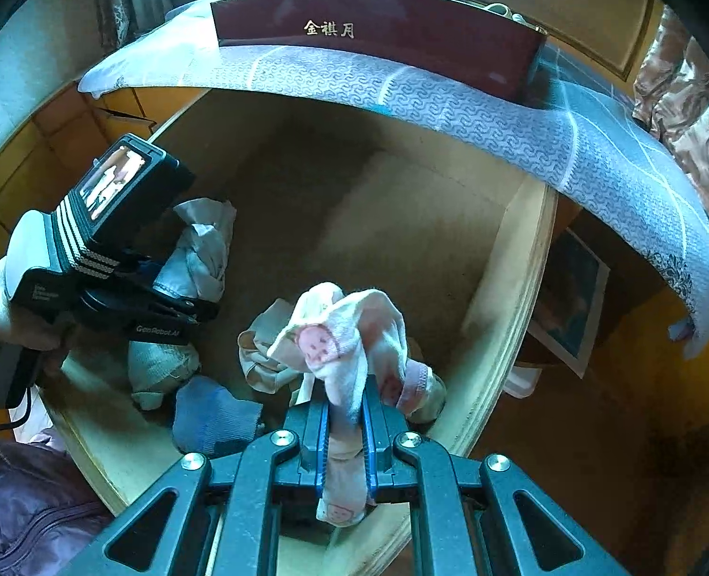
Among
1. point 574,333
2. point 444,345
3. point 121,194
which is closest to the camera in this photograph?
point 121,194

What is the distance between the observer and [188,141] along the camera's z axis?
235 millimetres

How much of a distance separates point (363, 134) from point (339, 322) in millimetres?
300

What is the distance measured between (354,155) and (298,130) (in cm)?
9.4

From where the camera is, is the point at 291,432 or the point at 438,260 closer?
the point at 291,432

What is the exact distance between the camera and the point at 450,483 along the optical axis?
0.197 feet

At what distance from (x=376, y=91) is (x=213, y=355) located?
25.0 centimetres

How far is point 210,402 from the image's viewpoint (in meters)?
0.203

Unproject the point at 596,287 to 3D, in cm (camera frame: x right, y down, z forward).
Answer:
(51.8, -1.1, 46.8)

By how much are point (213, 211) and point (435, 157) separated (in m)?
0.244

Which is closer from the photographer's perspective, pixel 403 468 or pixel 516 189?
pixel 403 468

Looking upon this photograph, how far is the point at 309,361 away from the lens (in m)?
0.105

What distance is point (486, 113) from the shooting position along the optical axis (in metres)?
0.124

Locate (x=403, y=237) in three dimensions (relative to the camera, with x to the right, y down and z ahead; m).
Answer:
(0.049, -0.050, 0.285)

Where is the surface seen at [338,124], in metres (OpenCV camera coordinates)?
(-0.019, -0.206, 0.329)

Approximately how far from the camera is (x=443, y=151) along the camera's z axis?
290 millimetres

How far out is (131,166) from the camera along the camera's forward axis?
10.1cm

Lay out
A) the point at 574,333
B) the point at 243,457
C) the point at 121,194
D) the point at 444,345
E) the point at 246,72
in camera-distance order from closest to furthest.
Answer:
1. the point at 243,457
2. the point at 121,194
3. the point at 246,72
4. the point at 444,345
5. the point at 574,333

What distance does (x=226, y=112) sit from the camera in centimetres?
25.5

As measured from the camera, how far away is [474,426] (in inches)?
4.65

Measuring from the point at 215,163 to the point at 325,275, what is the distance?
0.188 metres

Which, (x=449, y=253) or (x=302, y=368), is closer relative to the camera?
(x=302, y=368)

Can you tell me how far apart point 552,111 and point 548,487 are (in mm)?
963
